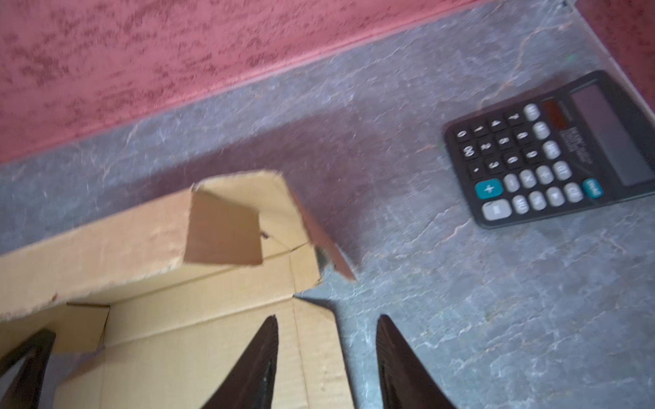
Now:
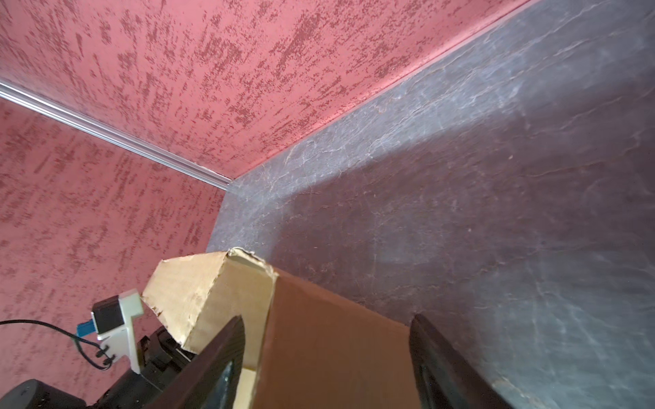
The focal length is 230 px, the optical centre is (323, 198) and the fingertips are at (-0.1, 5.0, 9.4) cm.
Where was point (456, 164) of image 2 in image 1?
[325, 140]
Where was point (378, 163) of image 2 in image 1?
[263, 139]
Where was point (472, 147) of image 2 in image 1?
[333, 129]
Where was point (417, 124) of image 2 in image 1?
[292, 111]
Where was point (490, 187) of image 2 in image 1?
[347, 153]
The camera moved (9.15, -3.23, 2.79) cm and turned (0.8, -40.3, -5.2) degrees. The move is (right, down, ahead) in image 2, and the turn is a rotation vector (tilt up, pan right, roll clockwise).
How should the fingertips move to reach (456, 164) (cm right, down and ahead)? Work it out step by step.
In image 1: (325, 140)
Lens distortion: small
Corrected for the turn = (325, 140) rotated by (-0.8, 40.3, 5.2) degrees = (529, 135)
Parallax in x = 529 − 456 = 73 px
Pixels from centre = 529 − 323 = 206 px
Depth = (focal length × move right − pixels from centre × move ahead) / parallax = (230 × 9.15 − 206 × 2.79) / 73 = (2104.5 − 574.74) / 73 = 1529.76 / 73 = 21.0 cm
Right of the camera ≈ 12.2 cm
Down from the camera ≈ -2.9 cm
From the fingertips = (right, down, depth) − fingertips = (12.2, -2.9, 21.0) − (-0.1, 5.0, 9.4) = (12.3, -7.9, 11.6) cm
Between the fingers? no
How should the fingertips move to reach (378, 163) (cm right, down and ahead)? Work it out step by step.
In image 1: (263, 139)
Lens distortion: small
Corrected for the turn = (263, 139) rotated by (-0.8, 40.3, 5.2) degrees = (440, 140)
Parallax in x = 440 − 378 = 62 px
Pixels from centre = 440 − 323 = 117 px
Depth = (focal length × move right − pixels from centre × move ahead) / parallax = (230 × 9.15 − 117 × 2.79) / 62 = (2104.5 − 326.43) / 62 = 1778.07 / 62 = 28.7 cm
Right of the camera = (x − centre x) × depth / focal length = (378 − 323) × 28.7 / 230 = 6.9 cm
Down from the camera = (y − centre y) × depth / focal length = (163 − 198) × 28.7 / 230 = -4.4 cm
From the fingertips = (right, down, depth) − fingertips = (6.9, -4.4, 28.7) − (-0.1, 5.0, 9.4) = (7.0, -9.4, 19.3) cm
Between the fingers? no
